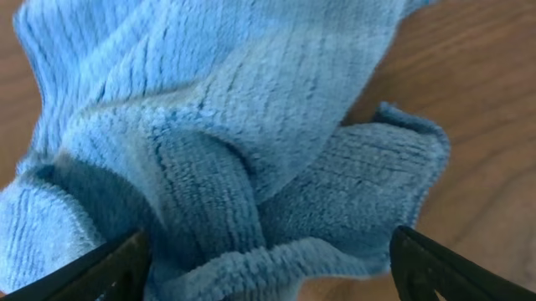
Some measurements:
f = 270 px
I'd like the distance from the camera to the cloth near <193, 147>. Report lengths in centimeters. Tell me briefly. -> Maybe 11.0 centimeters.
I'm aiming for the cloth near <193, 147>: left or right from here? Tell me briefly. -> Left, that's it.
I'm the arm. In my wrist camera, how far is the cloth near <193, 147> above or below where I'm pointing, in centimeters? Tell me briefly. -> Estimate: 2.6 centimeters up.
